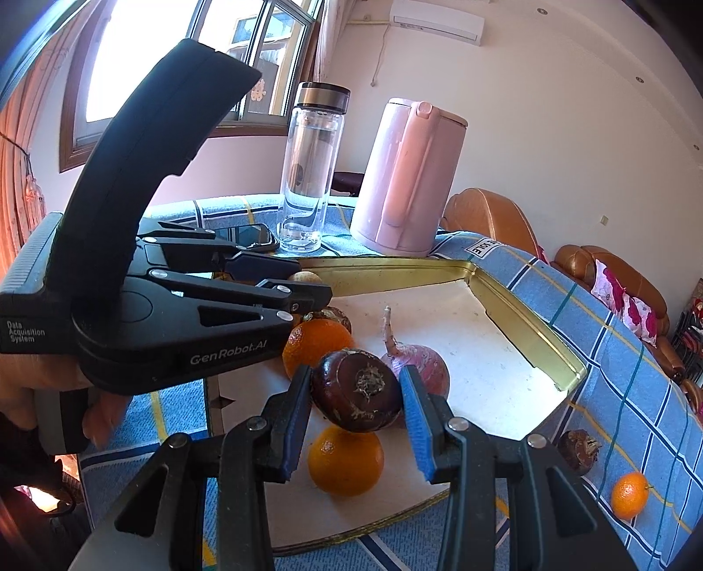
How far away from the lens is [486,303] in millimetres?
291

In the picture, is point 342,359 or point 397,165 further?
point 397,165

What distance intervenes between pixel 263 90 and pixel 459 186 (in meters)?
1.80

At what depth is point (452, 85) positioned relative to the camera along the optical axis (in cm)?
162.6

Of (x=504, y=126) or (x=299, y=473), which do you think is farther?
(x=504, y=126)

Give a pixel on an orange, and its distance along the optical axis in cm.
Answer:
(344, 460), 10.3 cm

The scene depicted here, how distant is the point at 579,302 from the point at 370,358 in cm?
36.2

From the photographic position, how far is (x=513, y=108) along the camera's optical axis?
5.106 feet

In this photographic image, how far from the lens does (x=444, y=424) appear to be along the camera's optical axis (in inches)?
2.98

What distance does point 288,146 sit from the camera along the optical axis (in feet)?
0.91

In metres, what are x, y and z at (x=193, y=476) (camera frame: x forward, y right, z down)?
(0.055, -0.046, 0.050)

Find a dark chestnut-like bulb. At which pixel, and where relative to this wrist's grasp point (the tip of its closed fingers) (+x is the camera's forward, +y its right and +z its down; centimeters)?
(356, 390), offset (-2.8, -0.1, -0.2)

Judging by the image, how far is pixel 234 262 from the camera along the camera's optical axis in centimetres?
14.6

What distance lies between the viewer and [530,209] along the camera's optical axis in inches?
77.72

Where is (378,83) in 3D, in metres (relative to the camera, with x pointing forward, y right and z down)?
(1.781, 0.203, -1.914)

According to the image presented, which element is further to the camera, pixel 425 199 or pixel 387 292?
pixel 425 199

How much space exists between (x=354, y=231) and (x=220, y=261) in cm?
29.3

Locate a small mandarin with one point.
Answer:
(628, 494)

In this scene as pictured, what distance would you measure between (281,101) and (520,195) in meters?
2.17

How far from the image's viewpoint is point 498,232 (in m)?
1.07
